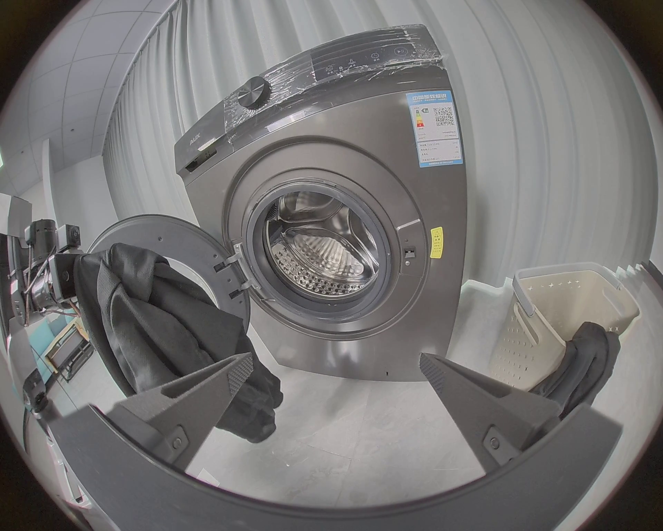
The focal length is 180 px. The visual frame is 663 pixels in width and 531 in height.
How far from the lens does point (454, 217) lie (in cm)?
24.0

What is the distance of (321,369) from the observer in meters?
0.557

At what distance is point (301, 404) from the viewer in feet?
1.629

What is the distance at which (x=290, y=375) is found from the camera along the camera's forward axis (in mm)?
604

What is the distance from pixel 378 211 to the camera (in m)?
0.281

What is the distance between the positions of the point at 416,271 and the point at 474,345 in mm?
512

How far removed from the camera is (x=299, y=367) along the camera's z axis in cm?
59.6

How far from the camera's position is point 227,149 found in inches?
10.98

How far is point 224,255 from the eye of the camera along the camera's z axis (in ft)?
1.243

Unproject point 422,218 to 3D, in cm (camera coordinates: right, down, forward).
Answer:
(14.2, -7.4, 25.9)

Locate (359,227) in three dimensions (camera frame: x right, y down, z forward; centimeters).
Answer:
(9.1, -12.4, 57.7)

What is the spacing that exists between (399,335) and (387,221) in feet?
0.873

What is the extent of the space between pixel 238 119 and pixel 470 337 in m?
0.931

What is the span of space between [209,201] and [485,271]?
1.106 m

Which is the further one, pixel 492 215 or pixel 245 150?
pixel 492 215

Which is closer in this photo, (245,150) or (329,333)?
(245,150)

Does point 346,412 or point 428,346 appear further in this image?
point 346,412

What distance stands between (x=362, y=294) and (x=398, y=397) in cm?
36.0

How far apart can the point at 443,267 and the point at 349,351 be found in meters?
0.331

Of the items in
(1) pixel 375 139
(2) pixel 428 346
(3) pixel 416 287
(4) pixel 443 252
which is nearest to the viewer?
(1) pixel 375 139

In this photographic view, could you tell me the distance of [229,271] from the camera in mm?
385

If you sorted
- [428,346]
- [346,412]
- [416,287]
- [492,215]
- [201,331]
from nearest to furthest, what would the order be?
[201,331] < [416,287] < [428,346] < [346,412] < [492,215]

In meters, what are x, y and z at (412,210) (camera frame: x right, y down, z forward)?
(0.126, -0.087, 0.261)
